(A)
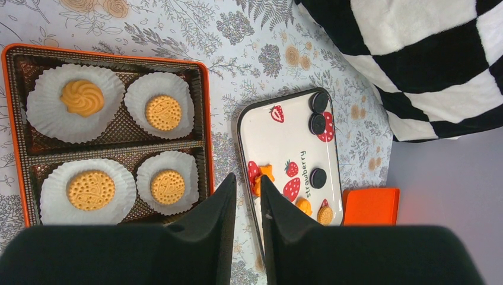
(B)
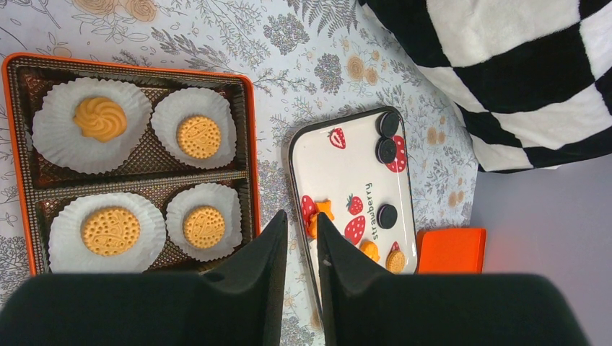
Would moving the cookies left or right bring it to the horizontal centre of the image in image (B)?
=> right
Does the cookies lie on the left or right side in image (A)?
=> left
